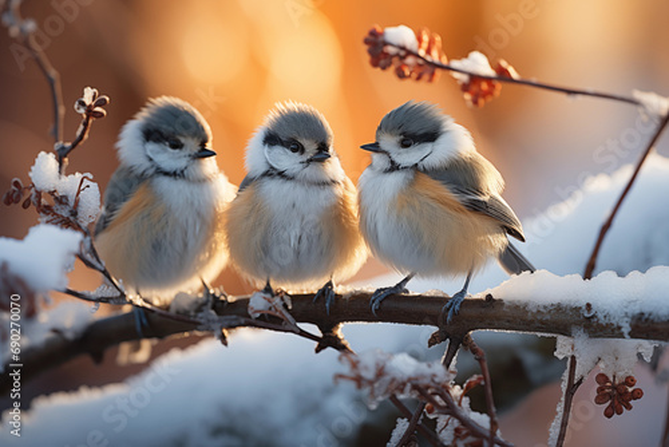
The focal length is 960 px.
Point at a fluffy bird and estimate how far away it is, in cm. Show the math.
Location: (434, 201)
Endpoints: (394, 110), (466, 295)
Apparent span = √((466 − 394)² + (295 − 110)²) = 199 px
Actual span ≈ 10.6 cm
Depth = focal length × actual span ÷ apparent span = 960 × 10.6 ÷ 199 = 51.1 cm
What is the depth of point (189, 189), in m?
0.57
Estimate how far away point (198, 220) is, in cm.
56.3
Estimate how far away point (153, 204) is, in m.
0.57
